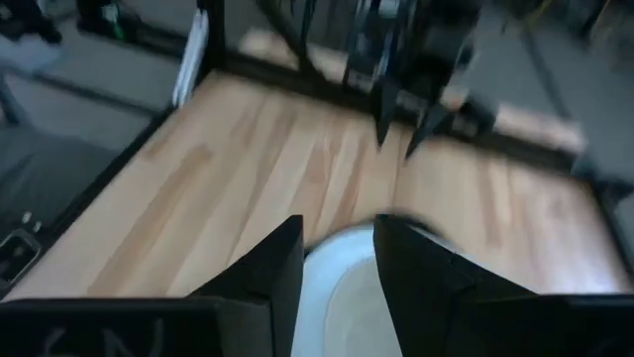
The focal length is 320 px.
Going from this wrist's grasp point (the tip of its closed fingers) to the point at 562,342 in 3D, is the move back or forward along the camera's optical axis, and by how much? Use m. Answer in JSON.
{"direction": "back", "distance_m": 0.071}

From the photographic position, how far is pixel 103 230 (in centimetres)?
38.4

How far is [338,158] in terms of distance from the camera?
0.527 meters

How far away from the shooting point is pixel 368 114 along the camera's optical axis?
2.015ft

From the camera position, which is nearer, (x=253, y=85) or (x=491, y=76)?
(x=253, y=85)

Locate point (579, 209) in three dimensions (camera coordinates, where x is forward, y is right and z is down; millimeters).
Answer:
(542, 448, 57)

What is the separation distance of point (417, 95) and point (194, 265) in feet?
1.083

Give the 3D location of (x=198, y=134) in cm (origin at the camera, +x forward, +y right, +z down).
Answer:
(50.8, -18.3, -6.6)

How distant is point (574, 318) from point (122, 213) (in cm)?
45.5

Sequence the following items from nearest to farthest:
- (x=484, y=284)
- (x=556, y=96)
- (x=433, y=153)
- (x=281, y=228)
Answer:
1. (x=484, y=284)
2. (x=281, y=228)
3. (x=433, y=153)
4. (x=556, y=96)

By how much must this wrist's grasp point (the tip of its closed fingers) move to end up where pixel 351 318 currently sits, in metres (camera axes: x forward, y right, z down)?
(0.241, 0.029, 0.136)

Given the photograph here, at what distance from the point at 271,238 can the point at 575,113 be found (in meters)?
3.138

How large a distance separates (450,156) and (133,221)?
508mm

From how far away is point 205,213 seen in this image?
0.419 meters

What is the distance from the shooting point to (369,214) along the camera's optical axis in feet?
1.517

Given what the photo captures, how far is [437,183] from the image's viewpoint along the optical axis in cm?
52.7

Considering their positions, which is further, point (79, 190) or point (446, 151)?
point (446, 151)

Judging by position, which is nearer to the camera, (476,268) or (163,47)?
(476,268)

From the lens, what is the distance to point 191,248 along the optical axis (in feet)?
1.275

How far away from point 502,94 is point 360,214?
2521 millimetres

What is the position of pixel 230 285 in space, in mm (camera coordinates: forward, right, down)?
(62, -16, 21)

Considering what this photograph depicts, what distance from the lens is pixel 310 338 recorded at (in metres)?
0.336

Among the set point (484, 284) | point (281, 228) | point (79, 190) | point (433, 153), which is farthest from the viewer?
point (433, 153)

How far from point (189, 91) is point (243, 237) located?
294 mm

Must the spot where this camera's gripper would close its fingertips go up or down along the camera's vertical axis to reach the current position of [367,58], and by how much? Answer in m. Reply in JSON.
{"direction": "up", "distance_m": 0.158}

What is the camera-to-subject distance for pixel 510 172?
576mm

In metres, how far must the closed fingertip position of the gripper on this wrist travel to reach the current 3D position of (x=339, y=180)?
0.387
